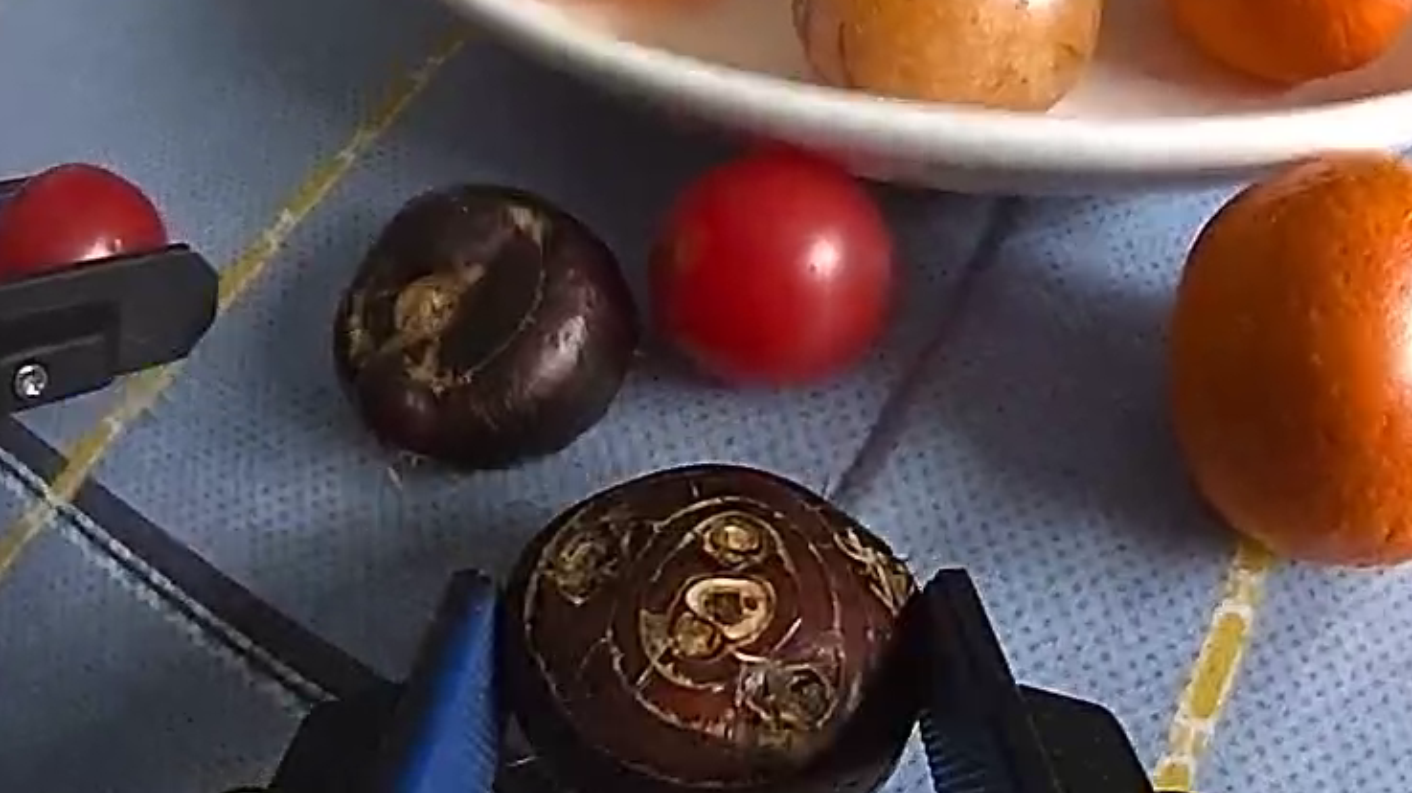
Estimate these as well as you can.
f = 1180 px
To fit around the small red tomato at (767,282), the fingers should spread 3 cm.
Seen from the camera, the orange at (1353,341) lies at a depth of 11 cm.
The real-world distance between the small red tomato at (767,282) and the orange at (1353,341) is approximately 7 cm.
The depth of the small red tomato at (767,282) is 14 cm.
